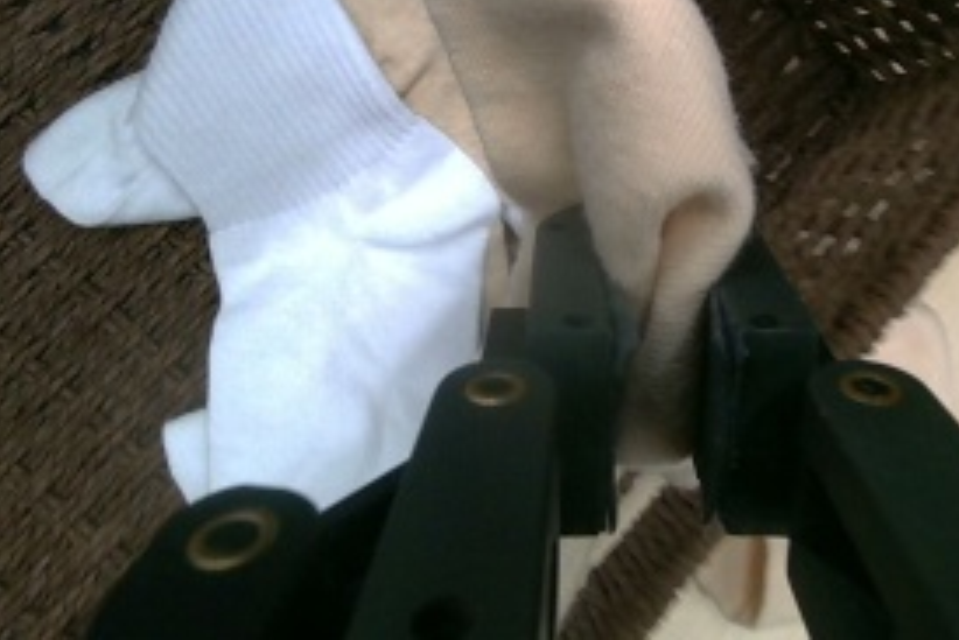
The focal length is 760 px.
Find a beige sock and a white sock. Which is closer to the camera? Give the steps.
Beige sock: pixel (575, 33), depth ≈ 8.4 cm
White sock: pixel (348, 208), depth ≈ 23.4 cm
Compare the depths: 8.4 < 23.4
Closer to the camera: beige sock
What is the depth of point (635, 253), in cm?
9.0
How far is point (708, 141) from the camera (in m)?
0.084
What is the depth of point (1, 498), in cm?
21.5
